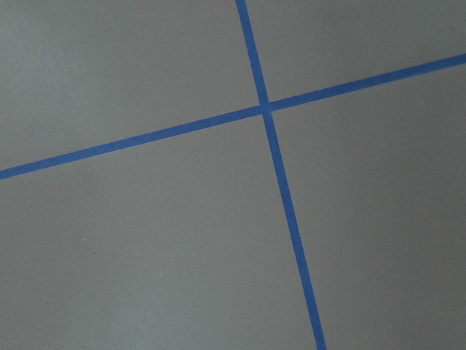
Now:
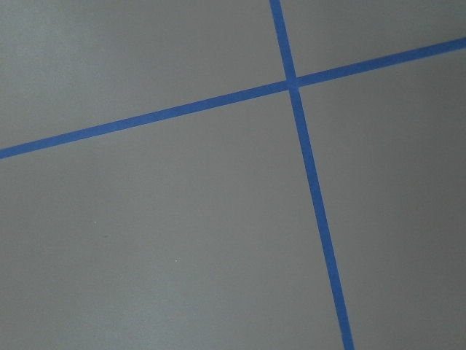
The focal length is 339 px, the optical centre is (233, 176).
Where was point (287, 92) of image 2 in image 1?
[261, 116]
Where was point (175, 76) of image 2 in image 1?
[157, 102]
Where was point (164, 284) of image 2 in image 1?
[150, 297]
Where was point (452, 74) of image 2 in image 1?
[410, 98]
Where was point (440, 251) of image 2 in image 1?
[404, 260]
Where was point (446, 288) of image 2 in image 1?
[411, 295]
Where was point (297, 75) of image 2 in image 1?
[270, 100]
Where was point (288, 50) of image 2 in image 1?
[261, 78]
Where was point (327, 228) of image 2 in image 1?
[300, 241]
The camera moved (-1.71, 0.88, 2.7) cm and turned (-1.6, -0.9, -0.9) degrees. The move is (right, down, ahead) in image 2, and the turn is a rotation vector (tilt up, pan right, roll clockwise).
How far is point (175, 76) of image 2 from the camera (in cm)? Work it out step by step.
In image 1: (157, 102)
Lens distortion: small
Corrected for the turn = (157, 102) rotated by (1.6, 0.9, 0.9) degrees = (163, 91)
Parallax in y = 91 − 76 = 15 px
Pixels from centre = 91 − 176 = -85 px
Depth = (focal length × move down − pixels from centre × move ahead) ÷ parallax = (339 × 0.88 − (-85) × 2.7) ÷ 15 = (298.32 − (-229.5)) ÷ 15 = 527.82 ÷ 15 = 35.2 cm
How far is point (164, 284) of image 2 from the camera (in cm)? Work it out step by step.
In image 1: (150, 297)
Lens distortion: small
Corrected for the turn = (150, 297) rotated by (1.6, 0.9, 0.9) degrees = (155, 285)
Parallax in x = 155 − 164 = -9 px, too small to triangulate
Estimated depth ≈ 35.9 cm
